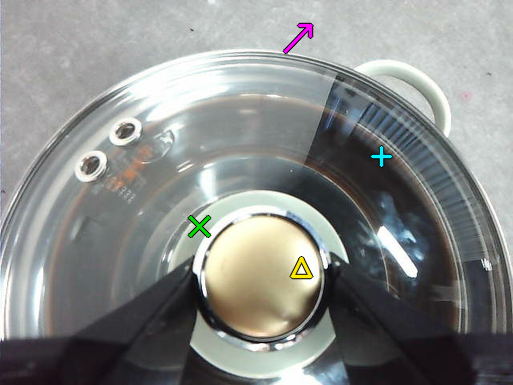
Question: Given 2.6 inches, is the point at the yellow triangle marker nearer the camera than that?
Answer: No.

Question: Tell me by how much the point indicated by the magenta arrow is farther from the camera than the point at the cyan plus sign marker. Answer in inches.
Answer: 6.7

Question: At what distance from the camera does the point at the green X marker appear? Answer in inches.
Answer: 5.5

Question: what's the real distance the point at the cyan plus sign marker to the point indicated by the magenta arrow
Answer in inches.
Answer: 8.9

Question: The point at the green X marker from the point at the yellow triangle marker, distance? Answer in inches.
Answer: 1.9

